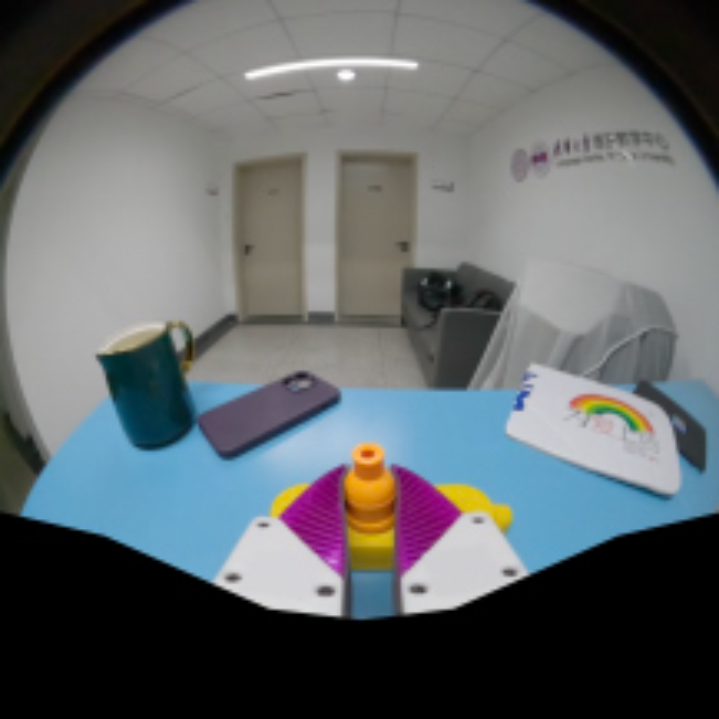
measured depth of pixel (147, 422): 22.4 cm
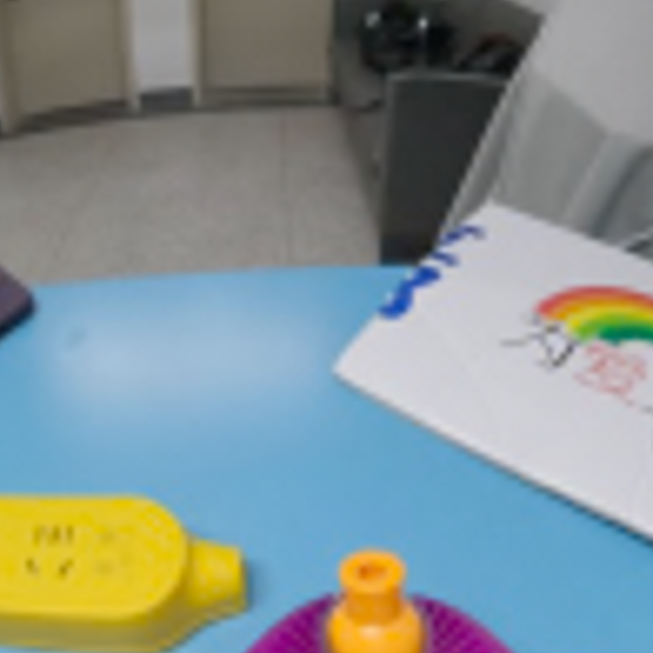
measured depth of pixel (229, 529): 23.3 cm
